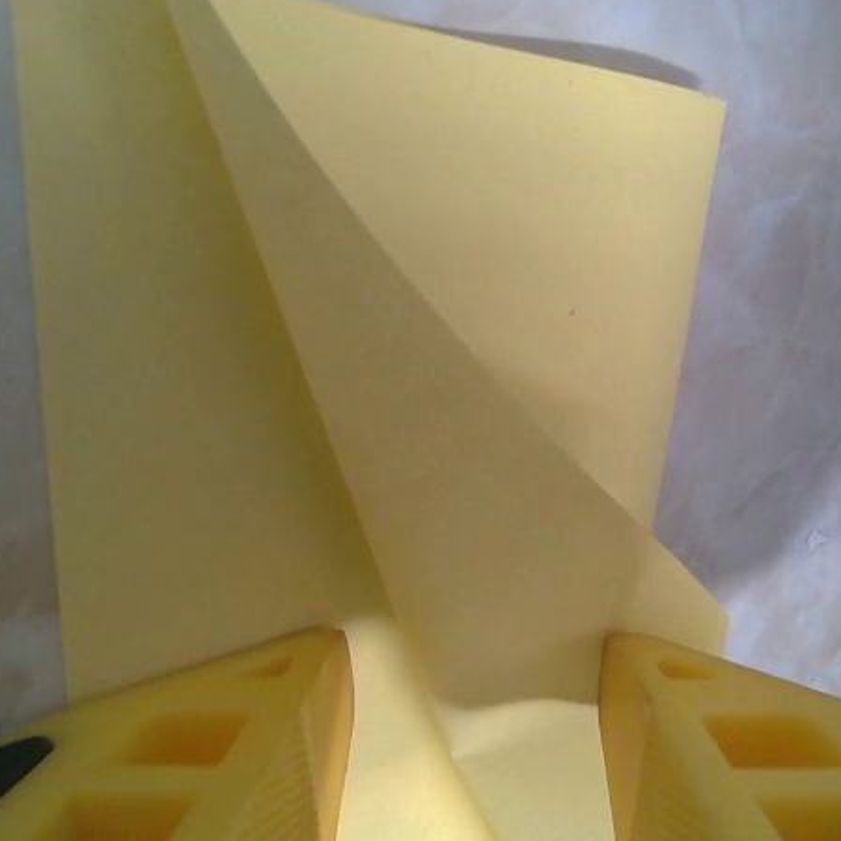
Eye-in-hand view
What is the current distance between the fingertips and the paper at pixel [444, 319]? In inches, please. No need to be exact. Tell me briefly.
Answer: About 2 inches straight-line.
